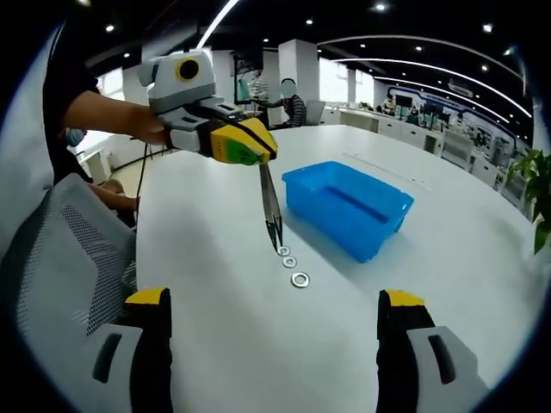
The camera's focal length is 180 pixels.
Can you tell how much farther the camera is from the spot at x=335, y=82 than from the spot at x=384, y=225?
416 centimeters.
